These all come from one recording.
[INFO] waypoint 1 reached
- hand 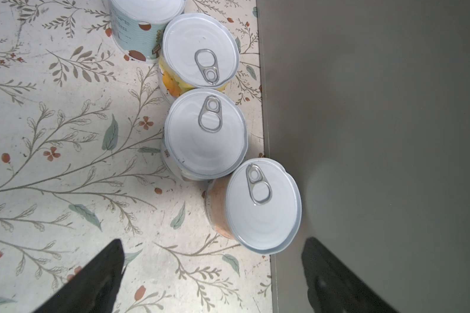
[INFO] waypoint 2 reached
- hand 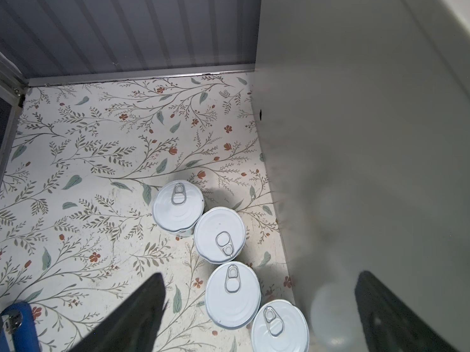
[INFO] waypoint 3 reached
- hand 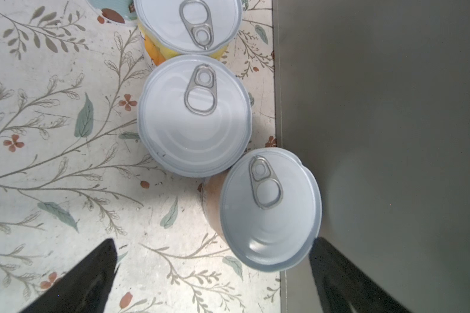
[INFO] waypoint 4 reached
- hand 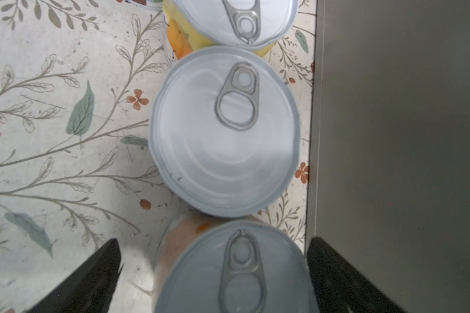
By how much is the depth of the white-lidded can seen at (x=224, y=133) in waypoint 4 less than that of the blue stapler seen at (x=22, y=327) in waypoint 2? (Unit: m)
0.195 m
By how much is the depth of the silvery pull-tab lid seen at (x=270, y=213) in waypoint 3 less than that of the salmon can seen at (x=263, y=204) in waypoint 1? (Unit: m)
0.040 m
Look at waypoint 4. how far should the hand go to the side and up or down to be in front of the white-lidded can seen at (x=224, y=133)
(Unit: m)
0.006 m right and 0.047 m up
